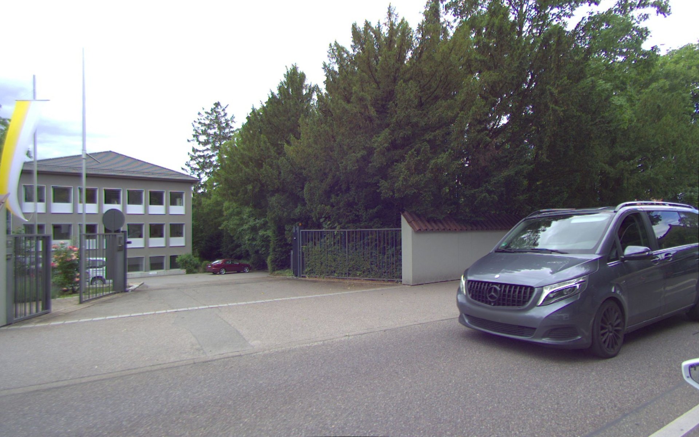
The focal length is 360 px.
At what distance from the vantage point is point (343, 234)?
12064 millimetres

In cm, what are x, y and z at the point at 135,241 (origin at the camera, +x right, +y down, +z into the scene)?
(-2365, 215, 3916)

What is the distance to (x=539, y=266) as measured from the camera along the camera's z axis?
4.88m

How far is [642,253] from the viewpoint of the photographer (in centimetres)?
494

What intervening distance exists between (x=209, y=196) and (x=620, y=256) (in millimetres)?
53186

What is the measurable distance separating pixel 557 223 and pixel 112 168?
42794 millimetres

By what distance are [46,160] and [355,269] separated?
131 feet

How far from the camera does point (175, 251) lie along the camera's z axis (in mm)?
41641

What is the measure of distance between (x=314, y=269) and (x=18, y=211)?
9.33 m

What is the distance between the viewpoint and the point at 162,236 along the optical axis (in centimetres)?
4064

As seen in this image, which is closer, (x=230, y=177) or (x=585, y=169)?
(x=585, y=169)

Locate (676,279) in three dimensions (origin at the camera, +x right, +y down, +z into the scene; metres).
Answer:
(4.84, 0.84, 5.34)

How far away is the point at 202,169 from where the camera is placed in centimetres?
6150

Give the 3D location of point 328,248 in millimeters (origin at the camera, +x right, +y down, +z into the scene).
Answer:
(-784, 883, 12076)

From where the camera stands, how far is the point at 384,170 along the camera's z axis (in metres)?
10.1

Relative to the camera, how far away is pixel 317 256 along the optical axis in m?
12.4

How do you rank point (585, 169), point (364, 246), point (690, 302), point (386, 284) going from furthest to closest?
point (585, 169) > point (364, 246) > point (386, 284) > point (690, 302)

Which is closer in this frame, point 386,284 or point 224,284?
point 386,284

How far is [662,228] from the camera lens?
214 inches

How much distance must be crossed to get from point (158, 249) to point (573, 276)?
4338cm

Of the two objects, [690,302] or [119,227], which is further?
[119,227]

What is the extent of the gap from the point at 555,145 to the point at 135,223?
147 feet

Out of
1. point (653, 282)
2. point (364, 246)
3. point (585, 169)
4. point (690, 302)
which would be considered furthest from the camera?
point (585, 169)
